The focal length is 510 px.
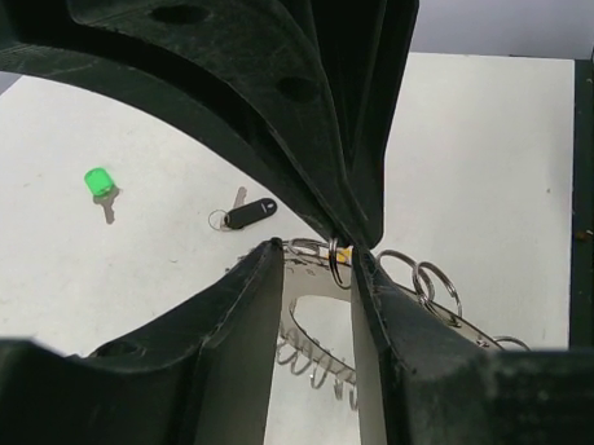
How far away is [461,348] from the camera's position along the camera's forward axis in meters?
0.076

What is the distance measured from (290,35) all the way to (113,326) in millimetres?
385

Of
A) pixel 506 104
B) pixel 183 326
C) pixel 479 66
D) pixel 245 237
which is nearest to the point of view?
pixel 183 326

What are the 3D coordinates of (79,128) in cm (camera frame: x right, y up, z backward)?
(-25.3, 11.0, -60.5)

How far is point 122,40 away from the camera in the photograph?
0.087 m

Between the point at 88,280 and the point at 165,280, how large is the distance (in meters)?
0.072

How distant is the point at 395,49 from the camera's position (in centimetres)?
14.1

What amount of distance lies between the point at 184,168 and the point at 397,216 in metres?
0.225

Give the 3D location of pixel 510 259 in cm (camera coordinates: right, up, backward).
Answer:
(16.3, -2.8, -37.9)

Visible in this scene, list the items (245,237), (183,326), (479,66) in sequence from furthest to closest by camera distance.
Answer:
(479,66) → (245,237) → (183,326)

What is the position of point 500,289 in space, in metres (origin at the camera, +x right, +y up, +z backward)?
(0.149, -0.049, -0.365)

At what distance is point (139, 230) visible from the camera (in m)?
0.478

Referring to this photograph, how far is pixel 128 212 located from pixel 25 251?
0.329ft

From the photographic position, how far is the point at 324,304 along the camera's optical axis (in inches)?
15.27

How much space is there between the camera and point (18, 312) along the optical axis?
44.5cm

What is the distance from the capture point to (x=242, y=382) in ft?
0.302

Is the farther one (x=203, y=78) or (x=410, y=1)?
(x=410, y=1)

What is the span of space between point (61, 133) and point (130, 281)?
0.858 ft

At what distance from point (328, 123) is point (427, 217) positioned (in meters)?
0.329

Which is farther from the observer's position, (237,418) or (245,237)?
(245,237)

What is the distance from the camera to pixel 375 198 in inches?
5.93

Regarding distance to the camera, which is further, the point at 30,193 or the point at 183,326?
the point at 30,193

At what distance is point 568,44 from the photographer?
21.76 inches
